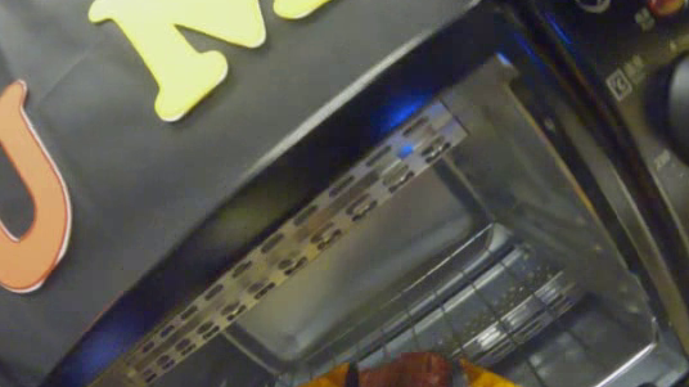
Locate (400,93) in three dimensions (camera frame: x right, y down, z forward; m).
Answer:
(0.011, -0.024, 0.084)

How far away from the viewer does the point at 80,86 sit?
49.6 centimetres

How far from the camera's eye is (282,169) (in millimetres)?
87

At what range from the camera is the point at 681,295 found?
0.10 m

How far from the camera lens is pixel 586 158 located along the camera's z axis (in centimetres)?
9.7

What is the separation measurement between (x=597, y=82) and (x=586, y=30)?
0.01 meters

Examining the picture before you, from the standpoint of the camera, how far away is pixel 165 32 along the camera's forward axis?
49.2cm

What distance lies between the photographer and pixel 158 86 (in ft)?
1.62

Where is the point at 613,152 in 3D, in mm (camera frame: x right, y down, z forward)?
(68, -13, 88)

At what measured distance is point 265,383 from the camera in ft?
0.98

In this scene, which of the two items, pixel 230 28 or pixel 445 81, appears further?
pixel 230 28

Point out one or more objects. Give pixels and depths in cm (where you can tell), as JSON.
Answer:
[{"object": "black toaster oven", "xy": [597, 12], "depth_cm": 7.2}, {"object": "wire rack", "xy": [468, 301]}]

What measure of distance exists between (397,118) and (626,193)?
0.223 ft

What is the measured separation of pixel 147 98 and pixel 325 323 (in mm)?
401

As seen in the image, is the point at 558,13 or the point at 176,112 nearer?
the point at 558,13

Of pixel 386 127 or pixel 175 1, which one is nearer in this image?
pixel 386 127

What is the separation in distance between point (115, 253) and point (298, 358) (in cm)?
33.1

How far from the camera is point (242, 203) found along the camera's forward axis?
0.288 ft
